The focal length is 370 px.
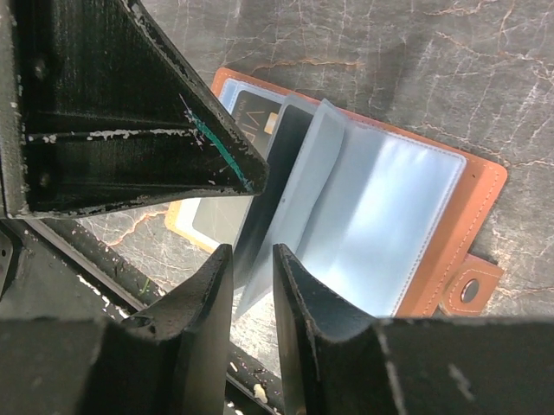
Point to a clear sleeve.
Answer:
(305, 177)

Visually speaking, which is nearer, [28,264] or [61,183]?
[61,183]

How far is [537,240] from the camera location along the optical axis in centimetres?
16.4

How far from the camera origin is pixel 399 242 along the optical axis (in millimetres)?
175

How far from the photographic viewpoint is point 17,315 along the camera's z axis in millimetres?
304

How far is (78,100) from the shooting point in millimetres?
99

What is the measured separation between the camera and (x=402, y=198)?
0.17m

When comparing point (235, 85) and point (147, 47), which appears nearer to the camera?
point (147, 47)

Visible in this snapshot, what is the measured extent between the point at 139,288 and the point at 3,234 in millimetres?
143

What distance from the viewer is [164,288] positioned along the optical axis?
24.6 cm

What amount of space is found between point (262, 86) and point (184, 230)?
0.322 feet

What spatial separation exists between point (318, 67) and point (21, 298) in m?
0.30

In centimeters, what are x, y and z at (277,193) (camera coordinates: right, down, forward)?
(0.0, -0.6, 15.0)

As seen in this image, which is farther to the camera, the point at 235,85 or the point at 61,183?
the point at 235,85

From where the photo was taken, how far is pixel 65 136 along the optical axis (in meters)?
0.10

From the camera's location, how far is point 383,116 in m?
0.19

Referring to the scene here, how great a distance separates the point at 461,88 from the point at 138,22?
0.469 ft

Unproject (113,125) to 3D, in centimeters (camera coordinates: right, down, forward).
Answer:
(-4.7, -2.3, 10.5)
